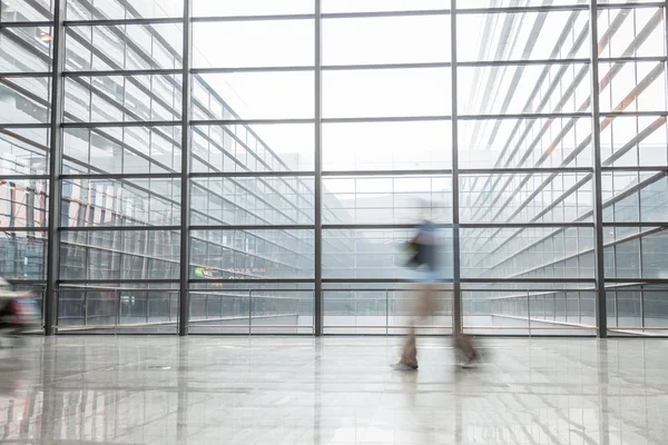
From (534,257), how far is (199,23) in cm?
838

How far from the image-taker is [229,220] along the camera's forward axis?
14195mm

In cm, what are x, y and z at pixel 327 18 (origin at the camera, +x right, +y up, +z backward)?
(-13, 420, -1420)

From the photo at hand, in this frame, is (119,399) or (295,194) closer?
(119,399)

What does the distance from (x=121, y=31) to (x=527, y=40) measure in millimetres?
8490

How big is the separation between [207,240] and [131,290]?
1821mm

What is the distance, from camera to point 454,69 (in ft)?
45.3

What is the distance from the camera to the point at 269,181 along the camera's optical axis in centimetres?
1414

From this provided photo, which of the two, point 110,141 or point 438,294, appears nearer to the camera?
point 438,294

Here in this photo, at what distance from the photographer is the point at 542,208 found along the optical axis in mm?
13734

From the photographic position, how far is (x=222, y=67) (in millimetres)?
14422

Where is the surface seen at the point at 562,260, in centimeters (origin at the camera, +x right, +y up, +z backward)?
(446, -75, -1348)

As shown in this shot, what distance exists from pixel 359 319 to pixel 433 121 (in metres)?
4.24

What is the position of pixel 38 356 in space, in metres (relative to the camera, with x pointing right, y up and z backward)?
(-3.72, -1.69, -8.69)

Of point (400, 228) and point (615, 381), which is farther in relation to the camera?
point (400, 228)

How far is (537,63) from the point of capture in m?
14.0

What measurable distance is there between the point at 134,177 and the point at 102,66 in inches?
98.7

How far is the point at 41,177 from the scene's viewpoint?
46.9 ft

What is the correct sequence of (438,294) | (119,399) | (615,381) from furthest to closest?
(438,294), (615,381), (119,399)

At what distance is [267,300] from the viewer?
541 inches

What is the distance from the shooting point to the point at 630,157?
1351 centimetres

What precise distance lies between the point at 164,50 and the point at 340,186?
15.4 feet

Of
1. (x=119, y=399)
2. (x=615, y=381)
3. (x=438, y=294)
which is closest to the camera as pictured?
(x=119, y=399)
